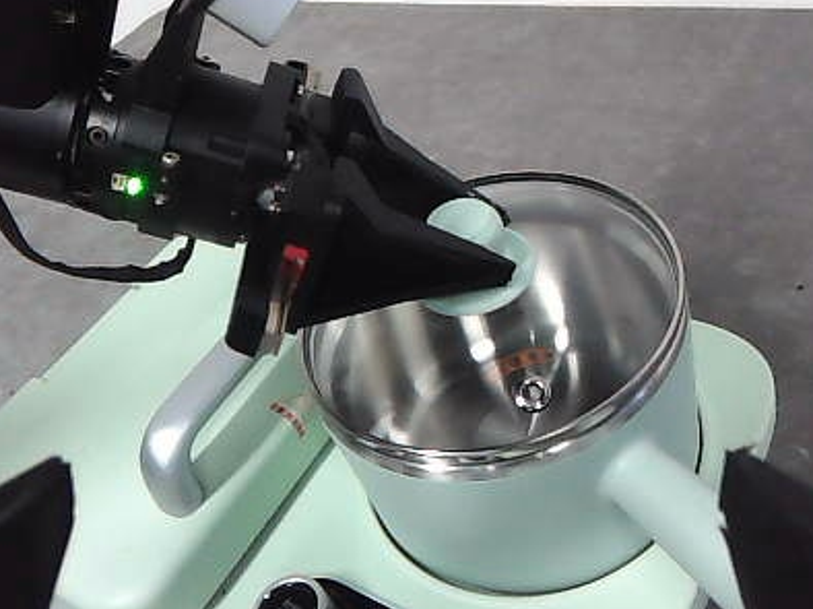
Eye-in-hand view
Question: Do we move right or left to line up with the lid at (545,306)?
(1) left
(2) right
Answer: 2

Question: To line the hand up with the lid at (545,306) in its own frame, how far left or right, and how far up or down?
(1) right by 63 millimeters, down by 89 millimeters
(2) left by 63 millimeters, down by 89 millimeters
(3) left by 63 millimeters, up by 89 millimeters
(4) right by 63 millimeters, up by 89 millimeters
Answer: 1

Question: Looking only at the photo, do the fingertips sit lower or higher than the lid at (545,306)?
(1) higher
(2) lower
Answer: 2

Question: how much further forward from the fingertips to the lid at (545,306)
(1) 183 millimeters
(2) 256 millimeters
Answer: 2

